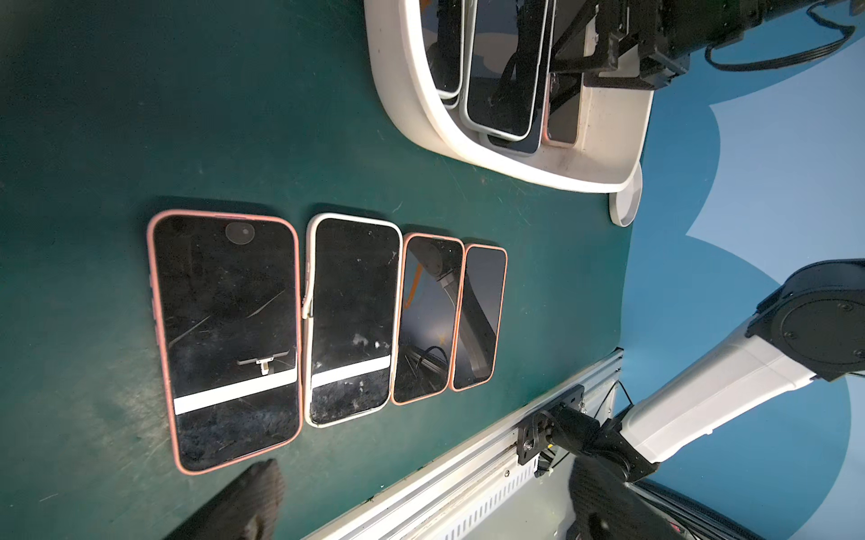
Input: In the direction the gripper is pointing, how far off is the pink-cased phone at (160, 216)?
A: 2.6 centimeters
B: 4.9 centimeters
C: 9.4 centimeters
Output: C
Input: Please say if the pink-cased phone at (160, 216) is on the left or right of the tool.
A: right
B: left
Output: B
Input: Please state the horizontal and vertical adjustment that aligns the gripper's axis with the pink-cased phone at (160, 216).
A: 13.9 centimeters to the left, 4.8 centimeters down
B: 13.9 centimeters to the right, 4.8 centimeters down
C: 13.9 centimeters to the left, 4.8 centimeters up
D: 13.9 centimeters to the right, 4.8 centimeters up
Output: C
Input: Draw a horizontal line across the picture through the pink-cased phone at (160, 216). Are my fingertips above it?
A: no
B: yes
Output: A
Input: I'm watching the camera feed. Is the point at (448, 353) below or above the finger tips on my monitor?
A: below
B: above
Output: B
